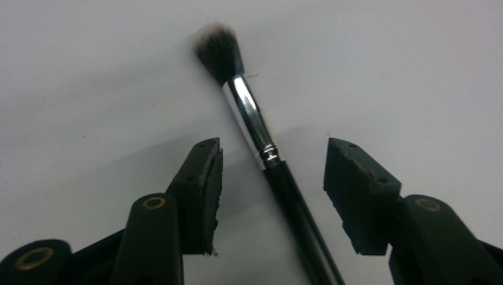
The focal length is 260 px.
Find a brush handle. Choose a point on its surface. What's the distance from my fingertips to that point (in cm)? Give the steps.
Where the fingertips would meet: pixel (273, 159), depth ≈ 11.4 cm
Brush handle: pixel (324, 273), depth ≈ 11.1 cm
Forward = object depth − fingertip depth = 11.1 − 11.4 = -0.3 cm
Right of the fingertips ≈ 2.2 cm
Down from the fingertips ≈ 4.9 cm
Total distance = √(forward² + right² + down²) = √((-0.3)² + 2.2² + 4.9²) = 5.4 cm
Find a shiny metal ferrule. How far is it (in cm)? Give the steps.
Position in the image: (243, 103)
Edge pixels: (231, 78), (272, 165)
Apparent span = √((272 − 231)² + (165 − 78)²) = 96 px
Actual span ≈ 4.8 cm
Distance = focal length × actual span ÷ apparent span = 260 × 4.8 ÷ 96 = 13.0 cm
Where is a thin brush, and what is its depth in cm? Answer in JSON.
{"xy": [217, 48], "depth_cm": 12.7}
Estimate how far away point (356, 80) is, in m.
0.140
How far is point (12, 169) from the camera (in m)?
0.118
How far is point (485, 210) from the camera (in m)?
0.131
